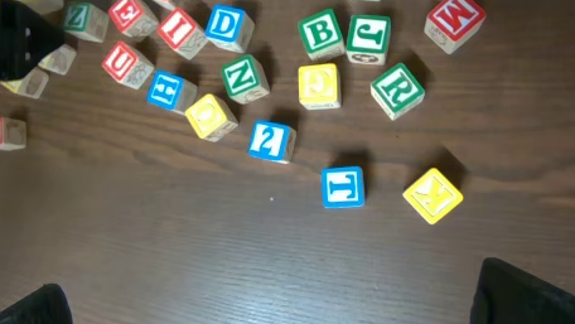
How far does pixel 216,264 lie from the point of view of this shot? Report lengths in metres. Somewhere near 0.368m.
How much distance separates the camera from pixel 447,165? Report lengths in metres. It's 0.329m away.
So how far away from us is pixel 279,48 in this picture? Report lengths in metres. It's about 0.368m away.
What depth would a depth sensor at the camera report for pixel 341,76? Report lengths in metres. Approximately 0.354m.
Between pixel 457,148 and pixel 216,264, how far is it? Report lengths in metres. It comes to 0.226m.
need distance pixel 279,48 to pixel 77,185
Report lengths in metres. Somewhere around 0.249m.
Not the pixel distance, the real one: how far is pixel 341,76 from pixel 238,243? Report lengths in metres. Straight line: 0.172m.
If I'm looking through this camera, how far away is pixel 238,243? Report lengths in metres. 0.364m or so.
